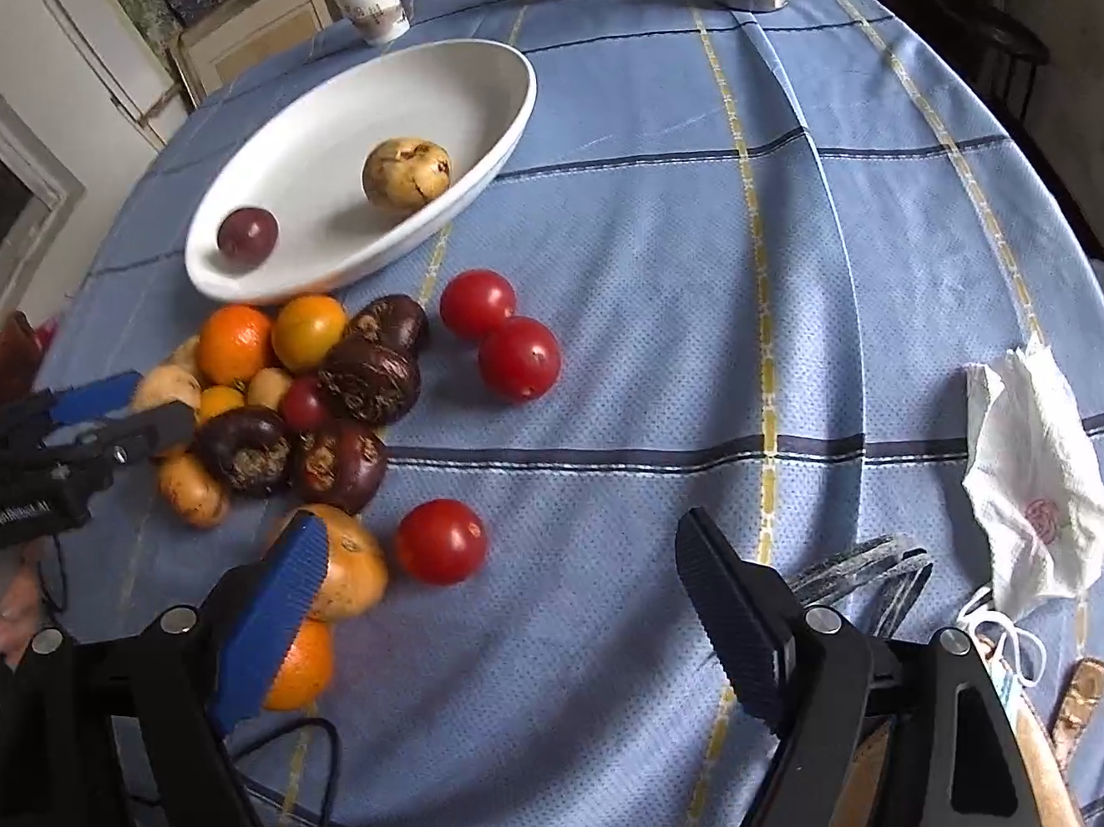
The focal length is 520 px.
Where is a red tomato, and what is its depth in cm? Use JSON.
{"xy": [438, 542], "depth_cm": 15.9}
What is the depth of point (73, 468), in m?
0.128
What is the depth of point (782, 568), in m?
0.137
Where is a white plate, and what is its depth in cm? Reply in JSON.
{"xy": [457, 93], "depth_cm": 32.7}
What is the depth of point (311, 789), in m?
0.145
